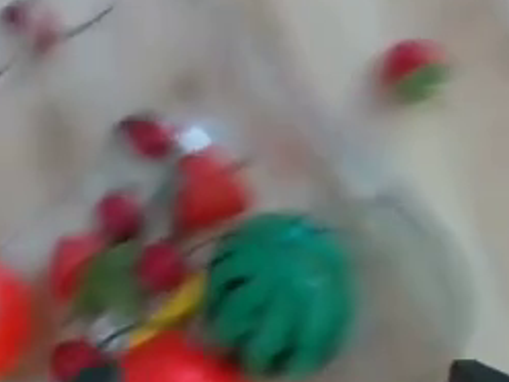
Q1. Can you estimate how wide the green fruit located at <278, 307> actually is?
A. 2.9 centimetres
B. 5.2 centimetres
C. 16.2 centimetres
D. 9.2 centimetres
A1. B

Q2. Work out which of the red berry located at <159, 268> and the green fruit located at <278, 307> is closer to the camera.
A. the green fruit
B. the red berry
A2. A

